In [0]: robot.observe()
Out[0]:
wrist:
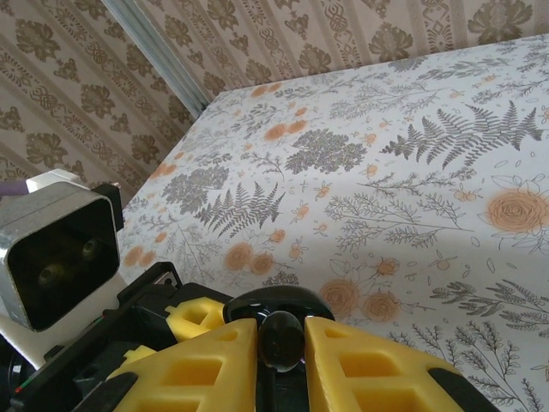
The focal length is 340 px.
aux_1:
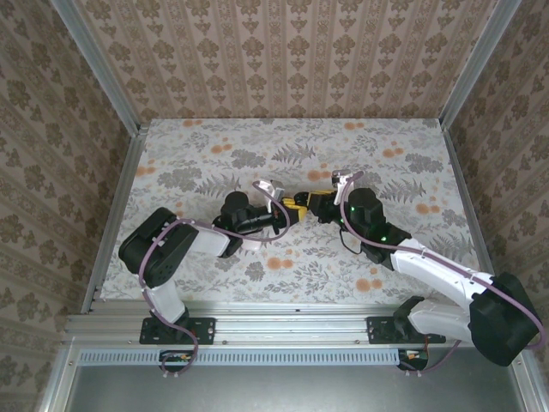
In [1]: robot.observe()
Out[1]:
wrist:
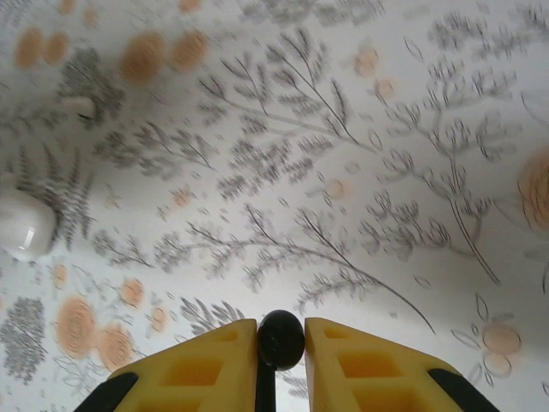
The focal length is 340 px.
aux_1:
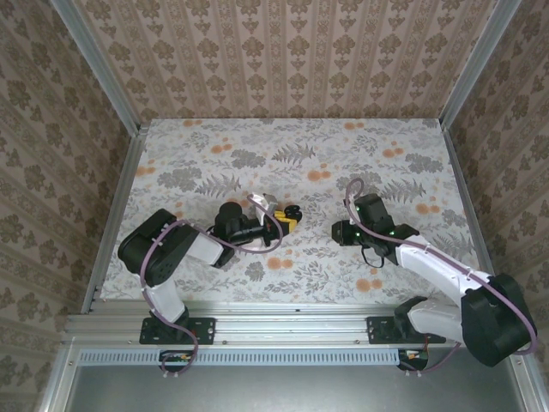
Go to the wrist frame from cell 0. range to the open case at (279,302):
12 centimetres.
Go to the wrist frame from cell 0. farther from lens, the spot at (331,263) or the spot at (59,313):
The spot at (331,263).
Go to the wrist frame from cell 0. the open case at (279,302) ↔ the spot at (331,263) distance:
23 centimetres.
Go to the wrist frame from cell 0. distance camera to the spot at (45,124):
62 centimetres.
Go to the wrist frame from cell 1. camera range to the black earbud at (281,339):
9 centimetres.
